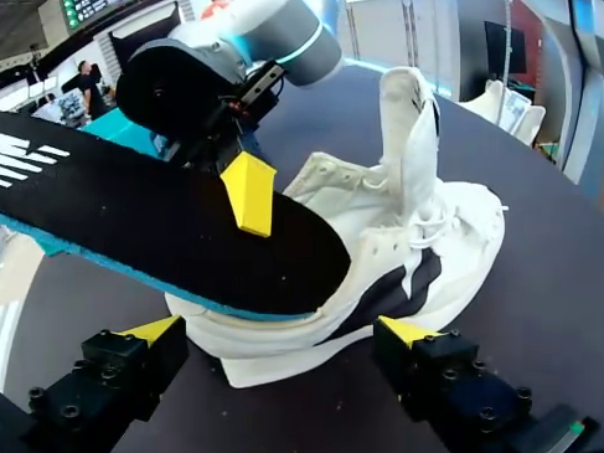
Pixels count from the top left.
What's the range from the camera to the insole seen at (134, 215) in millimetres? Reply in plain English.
In camera coordinates, the insole seen at (134, 215) has a depth of 82 mm.
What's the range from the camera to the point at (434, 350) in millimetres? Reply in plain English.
In camera coordinates, the point at (434, 350) has a depth of 68 mm.
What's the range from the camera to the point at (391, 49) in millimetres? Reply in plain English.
In camera coordinates, the point at (391, 49) has a depth of 3317 mm.
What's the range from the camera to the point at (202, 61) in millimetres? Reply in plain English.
In camera coordinates, the point at (202, 61) has a depth of 146 mm.
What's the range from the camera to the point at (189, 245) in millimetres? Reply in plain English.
In camera coordinates, the point at (189, 245) has a depth of 95 mm.
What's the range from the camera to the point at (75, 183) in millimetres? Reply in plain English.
In camera coordinates, the point at (75, 183) has a depth of 67 mm.
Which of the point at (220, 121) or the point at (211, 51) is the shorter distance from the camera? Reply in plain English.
Between the point at (220, 121) and the point at (211, 51), the one that comes first in depth is the point at (220, 121).
